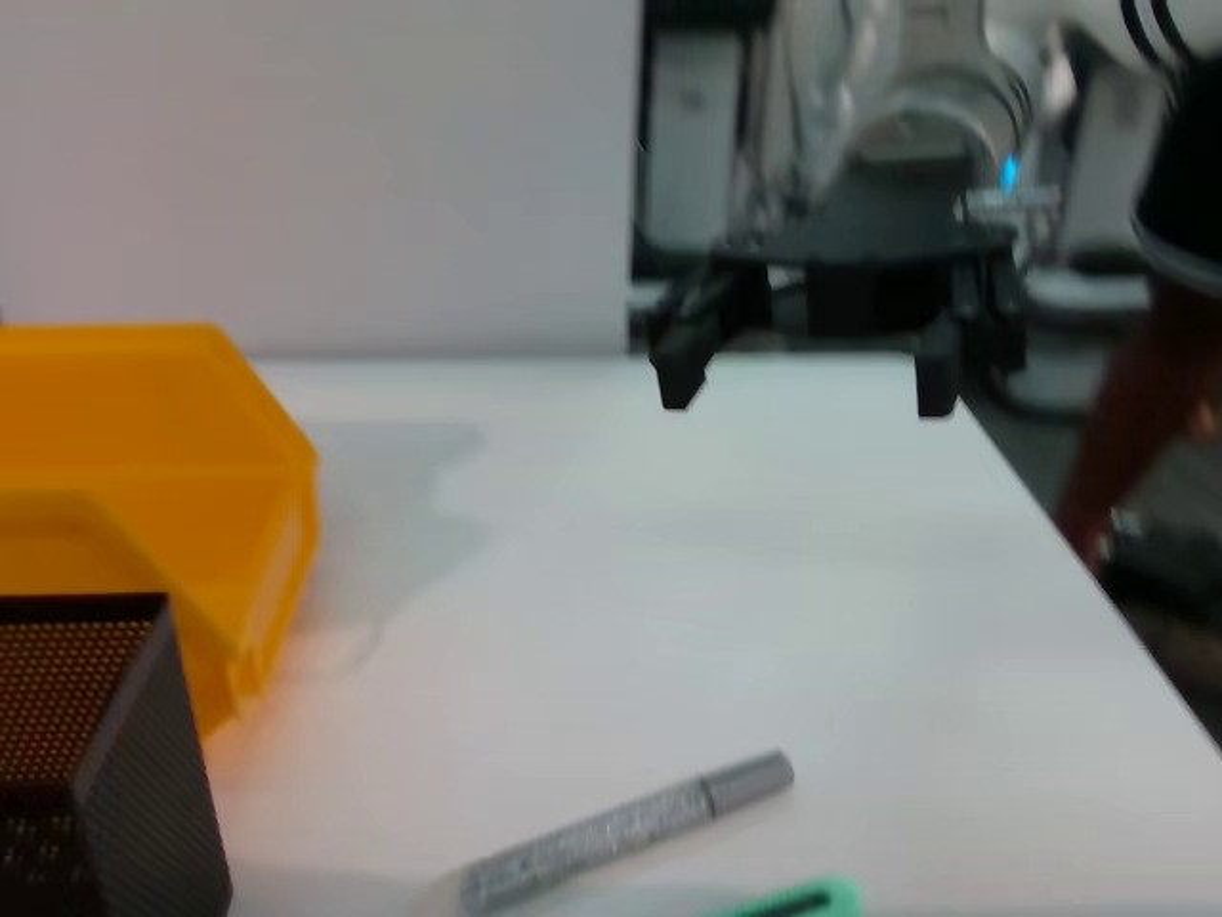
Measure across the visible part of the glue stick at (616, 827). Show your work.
Actual size ≈ 1.4 cm
Endpoints: (609, 810), (628, 854)
Apparent size = sqrt((628 - 609)^2 + (854 - 810)^2) = 48 px
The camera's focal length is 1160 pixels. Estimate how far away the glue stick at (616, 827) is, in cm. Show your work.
Distance = focal length * actual size / apparent size = 1160 * 1.4 / 48 = 33.8 cm
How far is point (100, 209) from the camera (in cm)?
69.7
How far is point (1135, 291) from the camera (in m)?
2.482
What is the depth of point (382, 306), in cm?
72.6
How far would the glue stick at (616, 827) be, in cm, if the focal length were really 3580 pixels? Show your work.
Distance = focal length * actual size / apparent size = 3580 * 1.4 / 48 = 104.4 cm
